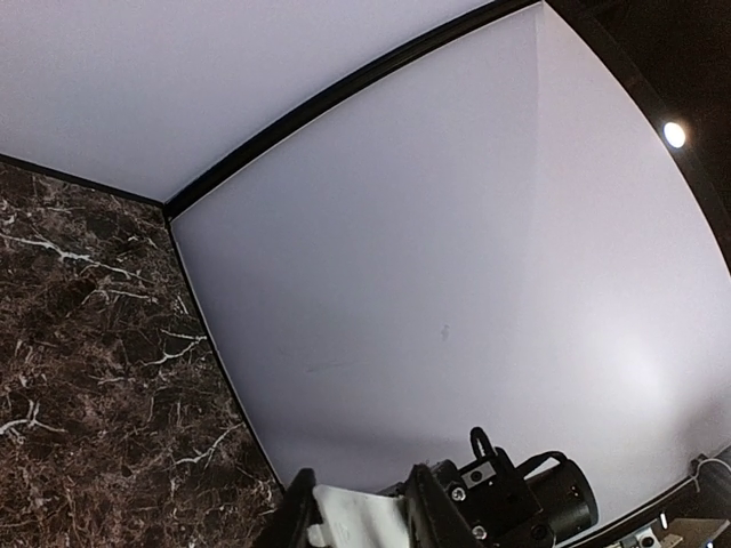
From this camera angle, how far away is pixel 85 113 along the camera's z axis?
0.463 metres

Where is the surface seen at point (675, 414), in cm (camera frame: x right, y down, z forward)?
(58.5, 25.5, 51.9)

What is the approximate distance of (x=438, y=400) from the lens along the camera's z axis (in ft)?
2.151

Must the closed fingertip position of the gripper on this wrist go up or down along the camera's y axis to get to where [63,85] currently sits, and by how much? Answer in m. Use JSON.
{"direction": "up", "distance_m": 0.320}

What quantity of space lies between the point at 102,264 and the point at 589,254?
31.82 inches

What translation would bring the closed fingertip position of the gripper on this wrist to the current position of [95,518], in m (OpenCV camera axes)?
(-0.295, 0.219, 0.220)

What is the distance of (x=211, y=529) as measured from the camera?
45.4 centimetres

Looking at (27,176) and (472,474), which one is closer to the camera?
(472,474)

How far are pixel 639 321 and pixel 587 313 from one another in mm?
103

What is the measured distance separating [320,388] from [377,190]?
0.388 m

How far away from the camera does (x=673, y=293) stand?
0.539 m

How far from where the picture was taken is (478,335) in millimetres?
644

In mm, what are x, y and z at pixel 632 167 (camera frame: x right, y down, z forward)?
(503, -197, 572)

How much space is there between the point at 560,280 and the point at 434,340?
0.800 ft

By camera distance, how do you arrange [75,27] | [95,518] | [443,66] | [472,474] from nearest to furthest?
[472,474], [95,518], [75,27], [443,66]

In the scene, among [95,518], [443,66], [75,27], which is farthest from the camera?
[443,66]

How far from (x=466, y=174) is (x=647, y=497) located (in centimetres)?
71.7

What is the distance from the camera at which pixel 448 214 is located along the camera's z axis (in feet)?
2.212

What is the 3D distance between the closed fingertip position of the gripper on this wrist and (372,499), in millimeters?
15

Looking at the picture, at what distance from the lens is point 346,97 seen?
74.3cm

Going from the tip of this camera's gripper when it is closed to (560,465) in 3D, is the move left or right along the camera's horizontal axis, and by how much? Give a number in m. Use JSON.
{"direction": "right", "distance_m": 0.139}

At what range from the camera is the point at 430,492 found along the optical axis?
0.248 feet

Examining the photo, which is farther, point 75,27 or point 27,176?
point 27,176

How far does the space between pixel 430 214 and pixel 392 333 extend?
0.732ft

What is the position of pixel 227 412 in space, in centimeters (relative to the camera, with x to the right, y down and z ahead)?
(-22.6, 24.2, 63.9)

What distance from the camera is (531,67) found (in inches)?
25.05

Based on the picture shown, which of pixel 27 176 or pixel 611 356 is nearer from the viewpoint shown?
pixel 27 176
